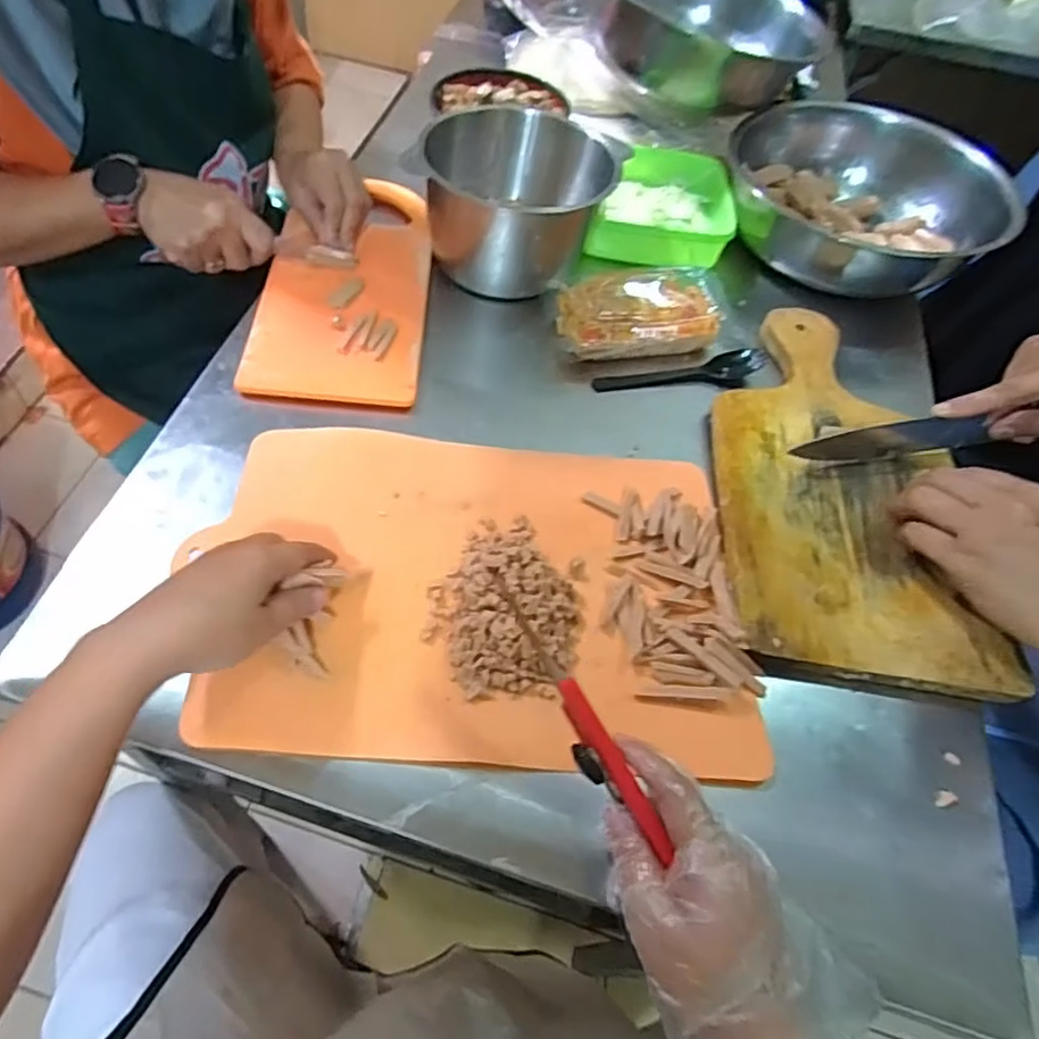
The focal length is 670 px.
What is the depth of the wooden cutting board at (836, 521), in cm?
49.9
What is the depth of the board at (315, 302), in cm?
60.4
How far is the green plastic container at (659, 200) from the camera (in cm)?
68.2
